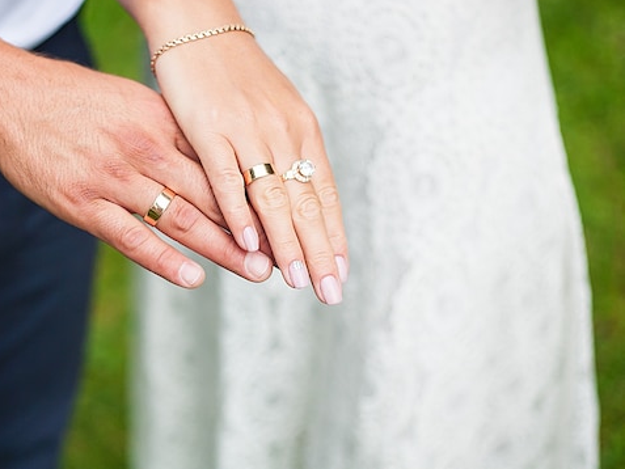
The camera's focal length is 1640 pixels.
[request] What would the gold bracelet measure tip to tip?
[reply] Best guess, 59 mm.
